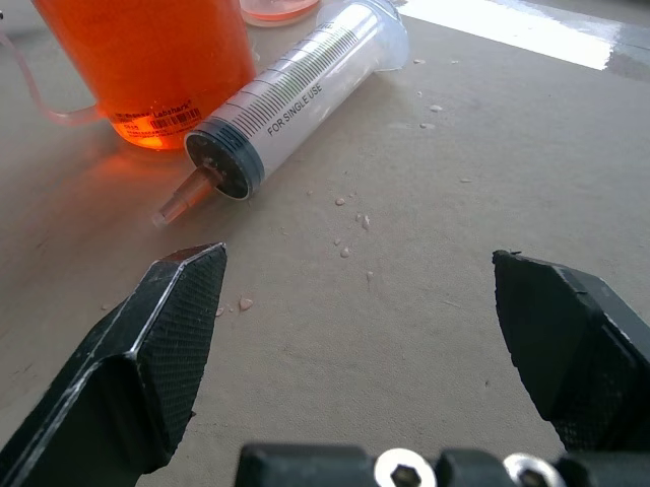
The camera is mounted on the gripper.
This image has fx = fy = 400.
Depth of the syringe at (296, 96) from the viewer (inches)? Tell me briefly.
7.9 inches, roughly.
Looking at this photo, what's the depth of pixel (136, 306) (inches)? Tell me briefly.
Maybe 2.7 inches.
Pixel (362, 21) or pixel (384, 347), which one's closer? Tell me briefly.
Pixel (384, 347).
